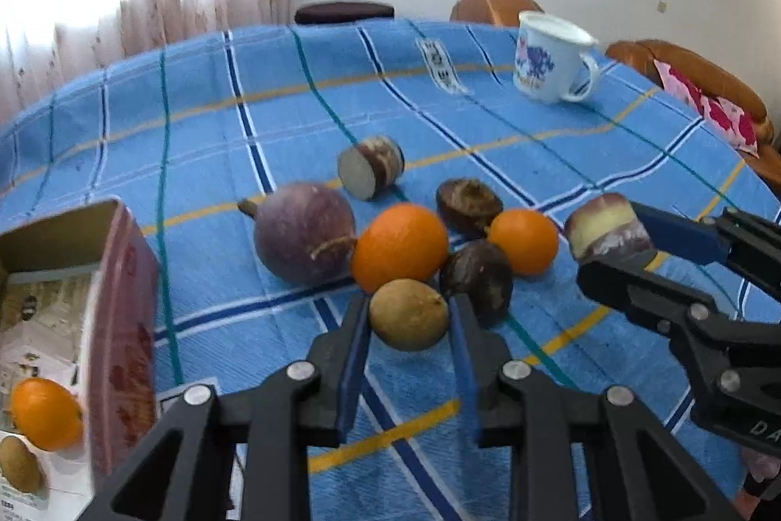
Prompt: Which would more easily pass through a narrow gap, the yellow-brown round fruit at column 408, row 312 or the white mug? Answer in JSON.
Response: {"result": "the yellow-brown round fruit"}

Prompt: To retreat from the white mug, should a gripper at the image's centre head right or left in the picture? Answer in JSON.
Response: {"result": "left"}

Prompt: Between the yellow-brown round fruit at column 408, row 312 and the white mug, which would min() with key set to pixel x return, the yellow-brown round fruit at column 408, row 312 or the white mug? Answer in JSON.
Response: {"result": "the yellow-brown round fruit"}

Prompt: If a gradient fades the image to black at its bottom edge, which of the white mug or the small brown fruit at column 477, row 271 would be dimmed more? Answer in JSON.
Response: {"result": "the small brown fruit"}

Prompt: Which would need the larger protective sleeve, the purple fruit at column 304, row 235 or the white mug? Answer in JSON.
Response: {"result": "the white mug"}

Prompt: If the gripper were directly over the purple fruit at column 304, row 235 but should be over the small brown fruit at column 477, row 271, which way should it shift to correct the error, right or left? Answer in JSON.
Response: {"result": "right"}

